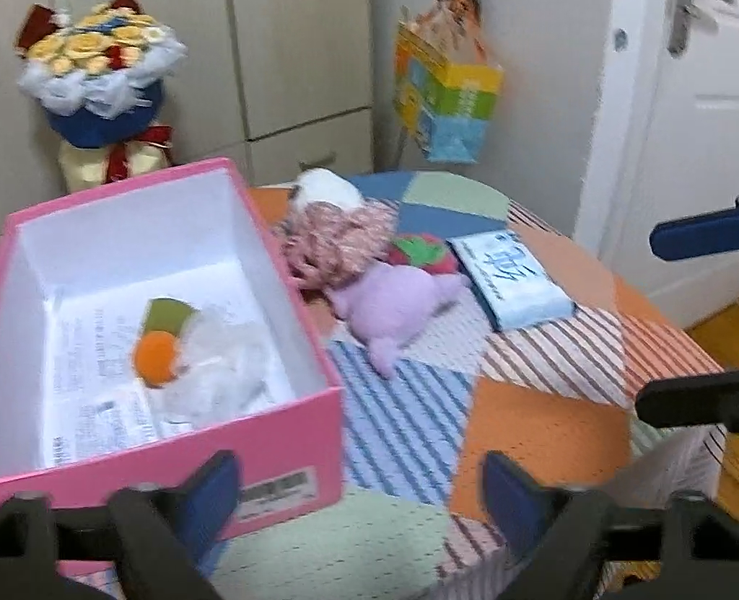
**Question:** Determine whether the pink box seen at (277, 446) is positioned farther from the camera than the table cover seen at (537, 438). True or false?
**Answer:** false

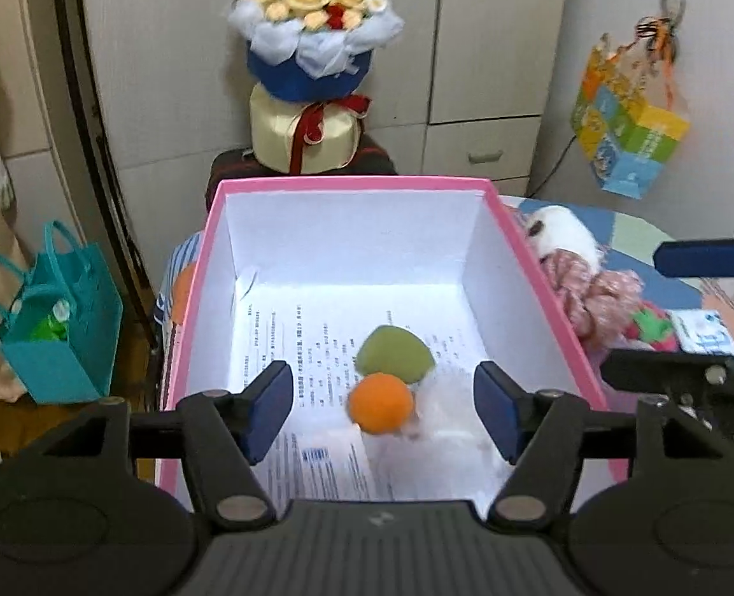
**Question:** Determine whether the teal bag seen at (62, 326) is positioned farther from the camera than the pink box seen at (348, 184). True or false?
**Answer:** true

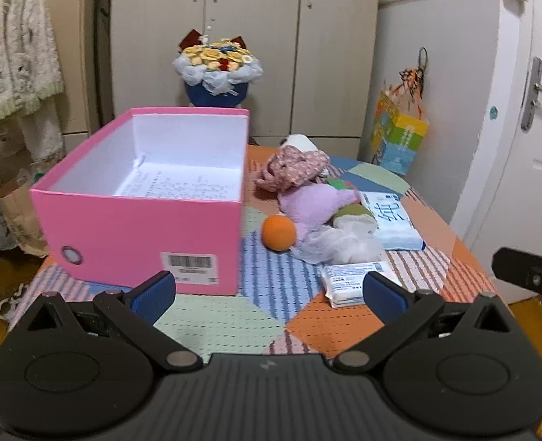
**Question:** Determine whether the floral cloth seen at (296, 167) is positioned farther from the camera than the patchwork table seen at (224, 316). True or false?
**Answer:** true

